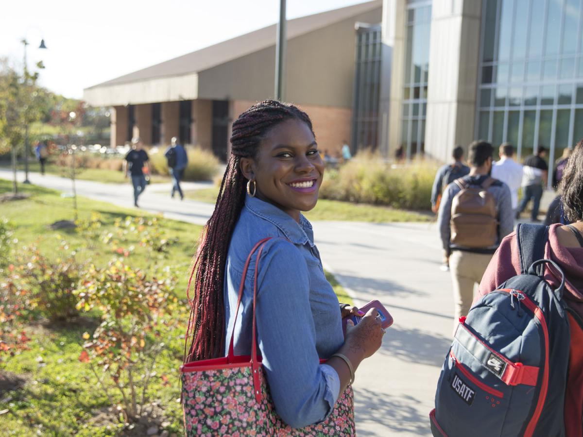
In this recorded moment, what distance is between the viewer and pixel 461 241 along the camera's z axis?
5.08 metres

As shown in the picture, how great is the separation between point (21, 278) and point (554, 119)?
2196 centimetres

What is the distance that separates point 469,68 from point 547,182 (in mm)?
6464

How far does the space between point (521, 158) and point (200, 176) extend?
42.2 ft

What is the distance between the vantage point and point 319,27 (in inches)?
1559

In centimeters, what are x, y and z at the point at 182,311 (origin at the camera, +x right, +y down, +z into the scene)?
(-94, 80, 525)

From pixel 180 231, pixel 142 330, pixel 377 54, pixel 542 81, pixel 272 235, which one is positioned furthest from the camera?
pixel 377 54

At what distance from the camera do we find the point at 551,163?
2367 centimetres

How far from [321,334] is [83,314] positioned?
225 inches

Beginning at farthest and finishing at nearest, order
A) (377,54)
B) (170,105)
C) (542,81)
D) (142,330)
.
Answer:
1. (170,105)
2. (377,54)
3. (542,81)
4. (142,330)

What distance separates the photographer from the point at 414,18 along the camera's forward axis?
32.1 m

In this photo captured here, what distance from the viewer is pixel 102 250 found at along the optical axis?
986 cm

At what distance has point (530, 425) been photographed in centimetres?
193

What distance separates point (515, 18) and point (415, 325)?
22.1 meters

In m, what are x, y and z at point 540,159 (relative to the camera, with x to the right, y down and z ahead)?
(6.24, -1.48, 15.40)

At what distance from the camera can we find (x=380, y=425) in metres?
4.22

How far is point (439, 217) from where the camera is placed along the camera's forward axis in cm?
564

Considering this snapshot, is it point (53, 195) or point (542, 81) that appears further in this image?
point (542, 81)

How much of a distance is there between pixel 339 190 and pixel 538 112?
35.4 ft

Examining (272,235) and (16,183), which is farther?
(16,183)

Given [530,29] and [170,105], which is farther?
[170,105]

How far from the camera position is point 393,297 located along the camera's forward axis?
7.48 m

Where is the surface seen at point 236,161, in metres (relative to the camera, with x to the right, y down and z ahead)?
(-0.18, -0.18, 1.97)
